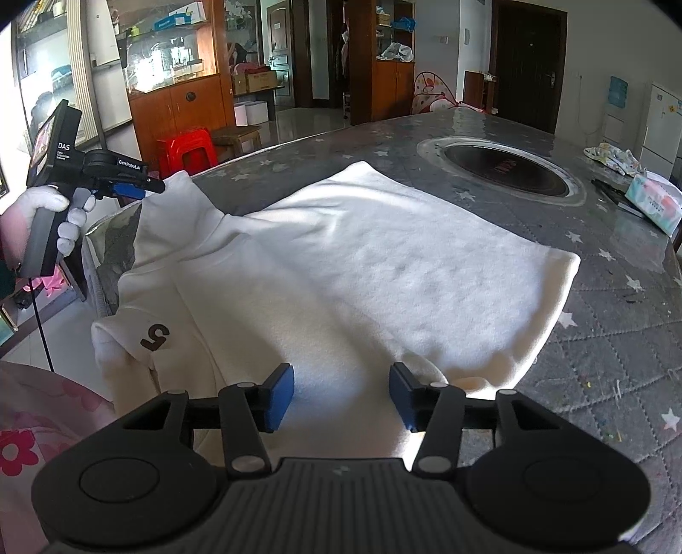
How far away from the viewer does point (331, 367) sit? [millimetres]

172

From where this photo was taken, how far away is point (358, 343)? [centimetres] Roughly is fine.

18

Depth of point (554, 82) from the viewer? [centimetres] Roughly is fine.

272

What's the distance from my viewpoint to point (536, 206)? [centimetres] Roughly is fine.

35

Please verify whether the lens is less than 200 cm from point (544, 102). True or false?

false

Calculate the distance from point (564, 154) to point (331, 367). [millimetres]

808

